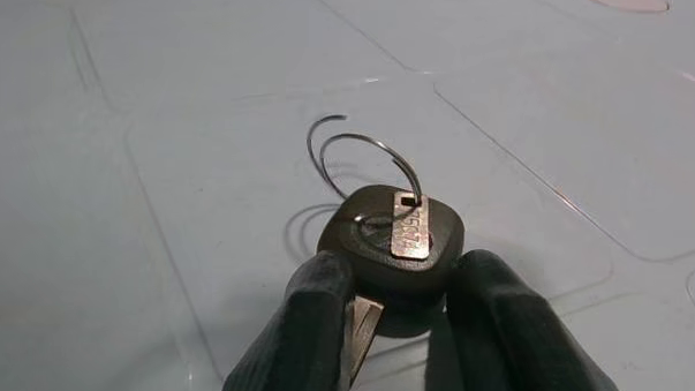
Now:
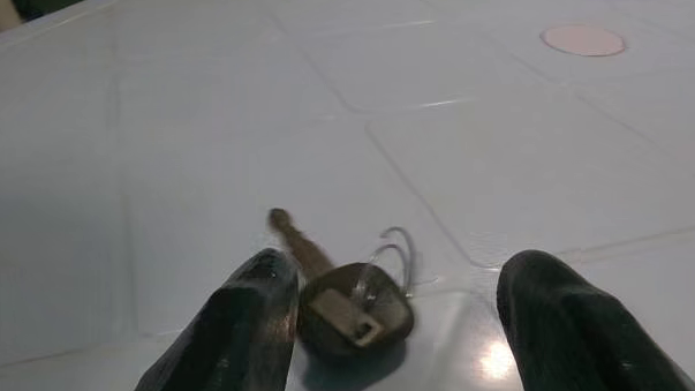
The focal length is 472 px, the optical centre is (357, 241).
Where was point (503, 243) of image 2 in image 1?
[660, 233]
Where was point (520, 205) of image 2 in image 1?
[656, 185]
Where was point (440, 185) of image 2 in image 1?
[554, 160]
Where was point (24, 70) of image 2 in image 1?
out of view
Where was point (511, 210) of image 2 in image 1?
[648, 191]
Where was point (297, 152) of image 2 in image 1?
[363, 120]
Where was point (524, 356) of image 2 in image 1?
on the gripper
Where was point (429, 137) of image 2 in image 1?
[513, 102]
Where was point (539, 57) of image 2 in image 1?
[586, 11]
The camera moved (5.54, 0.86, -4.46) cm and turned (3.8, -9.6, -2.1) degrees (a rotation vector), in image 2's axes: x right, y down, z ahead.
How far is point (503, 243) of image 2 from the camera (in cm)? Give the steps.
Match in image 1: (660, 233)
Lens distortion: small
Corrected for the turn = (660, 233) rotated by (-3.8, 9.6, 2.1) degrees = (787, 280)
Parallax in x = 787 − 503 = 284 px
Pixels from centre = 787 − 357 = 430 px
Depth = (focal length × move right − pixels from centre × move ahead) ÷ parallax = (472 × 5.54 − 430 × (-4.46)) ÷ 284 = (2614.88 − (-1917.8)) ÷ 284 = 4532.68 ÷ 284 = 16.0 cm
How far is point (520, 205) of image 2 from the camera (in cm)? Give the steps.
Match in image 1: (656, 185)
Lens distortion: small
Corrected for the turn = (656, 185) rotated by (-3.8, 9.6, 2.1) degrees = (781, 225)
Parallax in x = 781 − 520 = 261 px
Pixels from centre = 781 − 357 = 424 px
Depth = (focal length × move right − pixels from centre × move ahead) ÷ parallax = (472 × 5.54 − 424 × (-4.46)) ÷ 261 = (2614.88 − (-1891.04)) ÷ 261 = 4505.92 ÷ 261 = 17.3 cm
